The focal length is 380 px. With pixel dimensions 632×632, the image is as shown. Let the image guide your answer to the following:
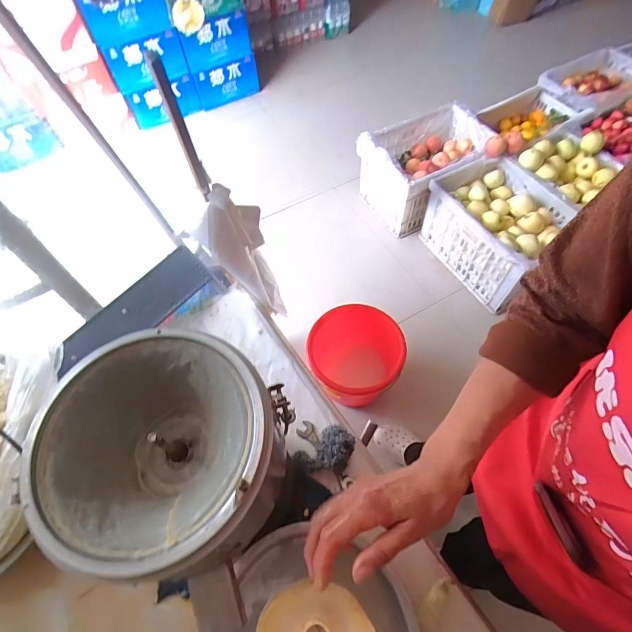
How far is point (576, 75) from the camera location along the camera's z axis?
198.9 cm

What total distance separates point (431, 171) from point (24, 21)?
73.36 inches

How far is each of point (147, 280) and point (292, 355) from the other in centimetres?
37.5

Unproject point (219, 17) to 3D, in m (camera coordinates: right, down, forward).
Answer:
(-0.427, -1.317, 1.696)

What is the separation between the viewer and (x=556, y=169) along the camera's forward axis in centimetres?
154.8

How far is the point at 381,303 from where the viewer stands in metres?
1.549

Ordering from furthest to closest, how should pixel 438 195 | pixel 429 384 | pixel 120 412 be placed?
pixel 438 195
pixel 429 384
pixel 120 412

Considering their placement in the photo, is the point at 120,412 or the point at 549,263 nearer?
the point at 549,263

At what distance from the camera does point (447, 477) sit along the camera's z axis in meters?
0.338

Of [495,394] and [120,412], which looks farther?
[120,412]

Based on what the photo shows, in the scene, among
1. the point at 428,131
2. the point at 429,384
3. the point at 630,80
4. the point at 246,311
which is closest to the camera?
the point at 246,311

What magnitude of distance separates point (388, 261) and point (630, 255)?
141.8 cm

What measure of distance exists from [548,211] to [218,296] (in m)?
1.268

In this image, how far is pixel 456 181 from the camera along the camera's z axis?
5.022 ft

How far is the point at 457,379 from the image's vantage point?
1.363m

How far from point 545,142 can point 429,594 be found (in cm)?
167.9

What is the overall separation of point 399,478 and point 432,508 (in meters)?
0.035

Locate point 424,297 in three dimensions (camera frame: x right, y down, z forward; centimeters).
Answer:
(44.8, -7.4, 157.4)

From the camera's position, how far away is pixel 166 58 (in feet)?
5.998

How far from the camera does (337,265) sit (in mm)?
1667

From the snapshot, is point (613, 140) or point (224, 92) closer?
point (613, 140)

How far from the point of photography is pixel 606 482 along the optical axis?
0.302m

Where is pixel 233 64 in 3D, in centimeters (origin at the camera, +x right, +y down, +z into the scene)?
(-42.6, -130.1, 198.5)
